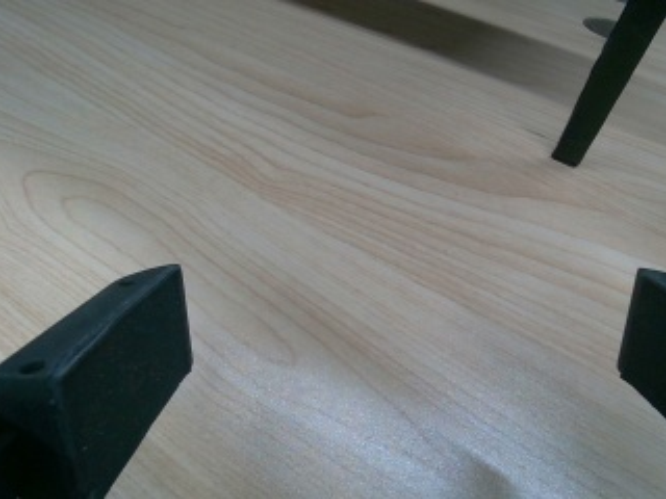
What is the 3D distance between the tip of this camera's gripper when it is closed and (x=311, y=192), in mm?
36

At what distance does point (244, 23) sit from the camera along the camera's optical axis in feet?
0.652

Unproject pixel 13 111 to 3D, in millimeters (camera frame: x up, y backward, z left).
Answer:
(41, -140, 94)

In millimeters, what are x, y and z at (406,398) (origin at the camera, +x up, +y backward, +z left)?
(-29, -89, -15)

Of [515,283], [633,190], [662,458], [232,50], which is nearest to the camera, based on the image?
[662,458]

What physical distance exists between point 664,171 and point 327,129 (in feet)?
0.398

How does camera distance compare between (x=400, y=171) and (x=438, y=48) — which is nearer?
(x=400, y=171)

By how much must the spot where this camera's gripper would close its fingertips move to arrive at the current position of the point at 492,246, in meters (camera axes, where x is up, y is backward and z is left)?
(0.007, -0.008, -0.027)

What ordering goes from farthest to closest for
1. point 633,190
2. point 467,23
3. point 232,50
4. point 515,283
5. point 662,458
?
point 467,23, point 232,50, point 633,190, point 515,283, point 662,458

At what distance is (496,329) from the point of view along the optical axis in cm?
10.2

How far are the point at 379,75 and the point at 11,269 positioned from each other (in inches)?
5.43

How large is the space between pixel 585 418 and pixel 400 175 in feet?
0.265

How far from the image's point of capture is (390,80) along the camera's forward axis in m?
0.178

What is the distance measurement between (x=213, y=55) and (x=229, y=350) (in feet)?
0.423

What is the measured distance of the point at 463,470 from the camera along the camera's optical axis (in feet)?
0.263

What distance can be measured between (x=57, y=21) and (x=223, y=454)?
18.2 centimetres

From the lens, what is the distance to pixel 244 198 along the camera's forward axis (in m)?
0.123

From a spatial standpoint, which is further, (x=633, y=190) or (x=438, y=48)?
(x=438, y=48)

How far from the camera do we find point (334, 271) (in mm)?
109

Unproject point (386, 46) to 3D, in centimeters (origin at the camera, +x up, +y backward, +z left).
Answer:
(9.0, -19.9, -2.4)

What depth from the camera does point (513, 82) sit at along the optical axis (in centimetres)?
18.9

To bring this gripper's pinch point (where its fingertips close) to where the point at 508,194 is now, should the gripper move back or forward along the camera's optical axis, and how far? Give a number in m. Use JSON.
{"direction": "forward", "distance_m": 0.024}

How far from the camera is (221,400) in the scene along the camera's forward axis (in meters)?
0.086

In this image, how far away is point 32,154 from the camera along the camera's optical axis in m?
0.128

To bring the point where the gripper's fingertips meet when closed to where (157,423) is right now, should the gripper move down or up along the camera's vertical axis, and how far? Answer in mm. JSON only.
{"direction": "down", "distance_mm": 24}

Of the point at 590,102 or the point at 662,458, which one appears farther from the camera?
the point at 590,102

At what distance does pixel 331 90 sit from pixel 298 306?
9.7cm
